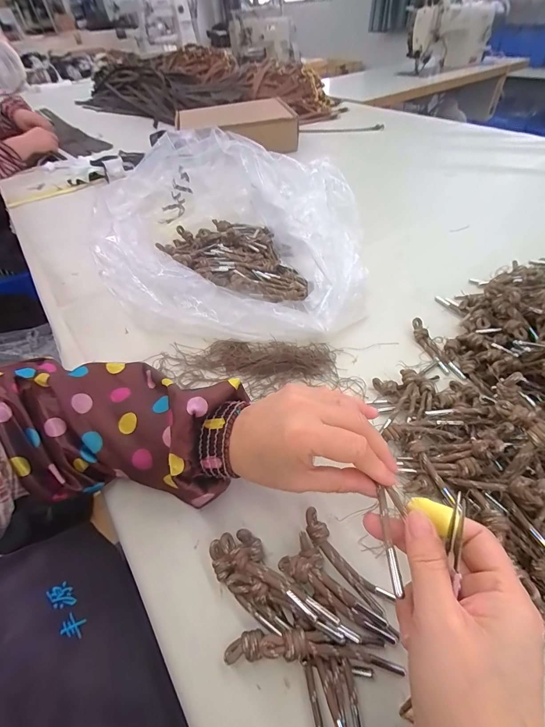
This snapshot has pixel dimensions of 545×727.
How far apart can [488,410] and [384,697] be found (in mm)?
232

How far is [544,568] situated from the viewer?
0.731 feet

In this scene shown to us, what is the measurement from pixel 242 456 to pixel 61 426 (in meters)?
0.159

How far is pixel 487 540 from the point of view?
0.183 meters

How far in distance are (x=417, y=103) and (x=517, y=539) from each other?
2326 millimetres

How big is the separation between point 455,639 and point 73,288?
610mm

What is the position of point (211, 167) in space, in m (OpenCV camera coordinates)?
(-0.103, -0.330, 0.548)

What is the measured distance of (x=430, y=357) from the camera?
38.9cm

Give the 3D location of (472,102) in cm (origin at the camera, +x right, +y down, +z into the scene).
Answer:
(105.6, -137.7, 171.6)

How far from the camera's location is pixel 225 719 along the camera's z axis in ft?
0.658

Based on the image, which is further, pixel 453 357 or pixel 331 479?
pixel 453 357

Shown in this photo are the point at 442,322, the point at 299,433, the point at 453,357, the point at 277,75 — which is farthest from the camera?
the point at 277,75

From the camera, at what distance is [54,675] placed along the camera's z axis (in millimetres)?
199

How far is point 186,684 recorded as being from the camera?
0.706ft

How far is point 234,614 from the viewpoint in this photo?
0.237 meters

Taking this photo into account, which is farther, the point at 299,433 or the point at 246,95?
the point at 246,95

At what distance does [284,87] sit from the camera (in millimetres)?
1155

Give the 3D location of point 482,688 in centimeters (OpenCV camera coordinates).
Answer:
(8.7, 13.5, 13.6)

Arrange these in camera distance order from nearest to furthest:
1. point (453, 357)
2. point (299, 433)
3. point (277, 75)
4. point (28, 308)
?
point (299, 433)
point (453, 357)
point (28, 308)
point (277, 75)

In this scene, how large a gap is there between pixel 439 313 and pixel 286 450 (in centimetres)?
34.2

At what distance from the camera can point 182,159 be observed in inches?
20.63

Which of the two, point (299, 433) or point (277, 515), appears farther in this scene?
point (277, 515)

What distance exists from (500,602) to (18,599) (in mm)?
288
